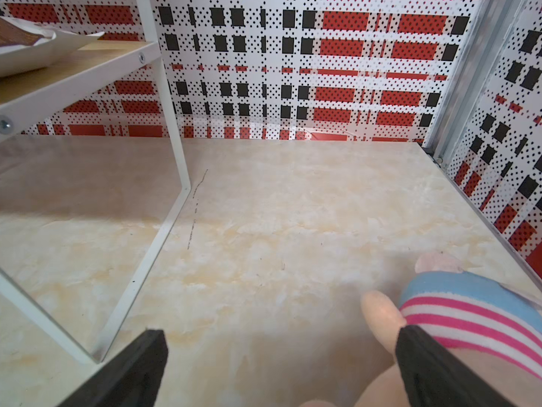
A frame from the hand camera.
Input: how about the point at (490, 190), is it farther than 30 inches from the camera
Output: No
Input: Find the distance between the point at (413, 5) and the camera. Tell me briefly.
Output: 14.4 inches from the camera.
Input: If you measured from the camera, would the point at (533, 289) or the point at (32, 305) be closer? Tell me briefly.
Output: Pretty sure it's the point at (32, 305).
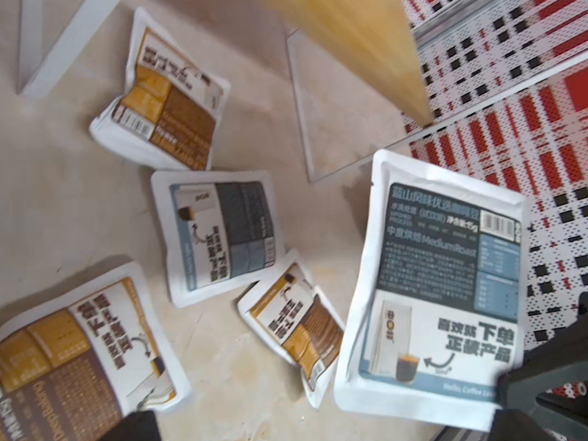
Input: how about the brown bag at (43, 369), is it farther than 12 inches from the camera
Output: No
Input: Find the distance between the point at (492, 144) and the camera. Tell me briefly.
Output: 28.4 inches from the camera.
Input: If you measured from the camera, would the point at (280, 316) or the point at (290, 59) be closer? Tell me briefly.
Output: Pretty sure it's the point at (280, 316).
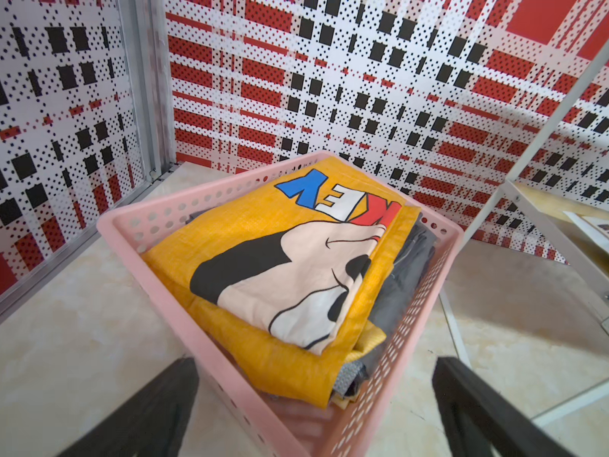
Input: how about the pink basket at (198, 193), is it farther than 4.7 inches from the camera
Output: Yes
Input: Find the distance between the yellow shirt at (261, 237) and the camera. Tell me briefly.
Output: 10.4 inches from the camera.
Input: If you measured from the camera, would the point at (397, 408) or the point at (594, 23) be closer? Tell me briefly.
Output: Pretty sure it's the point at (397, 408).
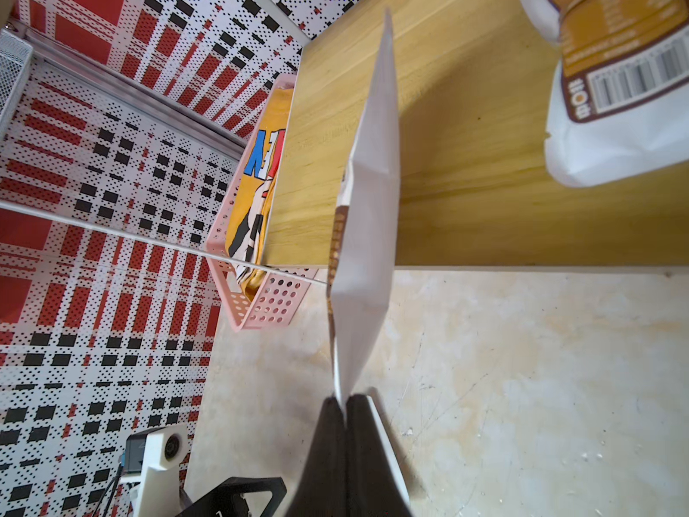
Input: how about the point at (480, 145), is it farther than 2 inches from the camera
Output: Yes
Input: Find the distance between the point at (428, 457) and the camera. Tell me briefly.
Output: 10.8 inches from the camera.
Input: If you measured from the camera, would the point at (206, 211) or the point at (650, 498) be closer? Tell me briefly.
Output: Pretty sure it's the point at (650, 498).
